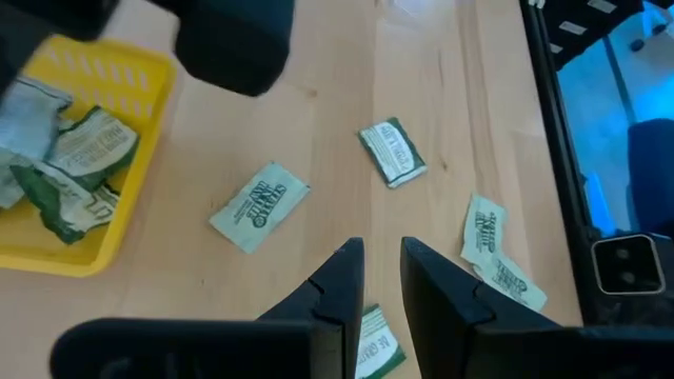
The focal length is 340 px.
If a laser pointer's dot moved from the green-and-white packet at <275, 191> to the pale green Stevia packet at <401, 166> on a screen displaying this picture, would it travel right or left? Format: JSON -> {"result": "right"}
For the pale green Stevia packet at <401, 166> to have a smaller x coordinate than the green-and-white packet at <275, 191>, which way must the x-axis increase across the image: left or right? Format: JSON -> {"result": "left"}
